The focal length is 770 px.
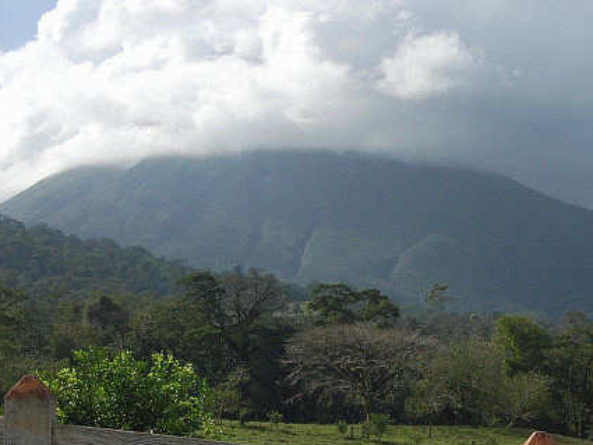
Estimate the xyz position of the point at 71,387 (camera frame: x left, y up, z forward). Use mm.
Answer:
(3230, -2402, 11834)

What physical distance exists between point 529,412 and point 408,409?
10275mm

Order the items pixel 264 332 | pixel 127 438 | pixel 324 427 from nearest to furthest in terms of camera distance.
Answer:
pixel 127 438, pixel 324 427, pixel 264 332

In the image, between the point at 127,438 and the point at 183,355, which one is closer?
the point at 127,438

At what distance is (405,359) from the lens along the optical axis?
61.4m

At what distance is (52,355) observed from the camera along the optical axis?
6739 cm

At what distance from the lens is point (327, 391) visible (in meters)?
61.4

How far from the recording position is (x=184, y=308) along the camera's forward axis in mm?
74406

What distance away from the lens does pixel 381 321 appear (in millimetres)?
72429

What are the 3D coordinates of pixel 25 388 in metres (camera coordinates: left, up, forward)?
(1.36, -0.85, 4.16)

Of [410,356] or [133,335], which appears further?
[133,335]

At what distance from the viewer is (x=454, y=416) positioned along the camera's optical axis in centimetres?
5949

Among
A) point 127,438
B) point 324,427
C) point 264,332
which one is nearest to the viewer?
point 127,438

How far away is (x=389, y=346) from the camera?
61017 mm

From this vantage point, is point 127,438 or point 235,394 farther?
point 235,394

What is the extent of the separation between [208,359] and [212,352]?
67 cm

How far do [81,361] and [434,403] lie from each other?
154 feet

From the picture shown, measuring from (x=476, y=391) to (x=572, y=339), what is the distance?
14622 mm

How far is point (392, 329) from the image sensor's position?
6578cm

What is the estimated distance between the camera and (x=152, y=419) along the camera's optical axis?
38.6ft

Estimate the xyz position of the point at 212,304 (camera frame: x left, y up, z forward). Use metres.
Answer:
(7.64, -7.71, 73.94)

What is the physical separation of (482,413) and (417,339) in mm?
8006

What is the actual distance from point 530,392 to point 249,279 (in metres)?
30.2
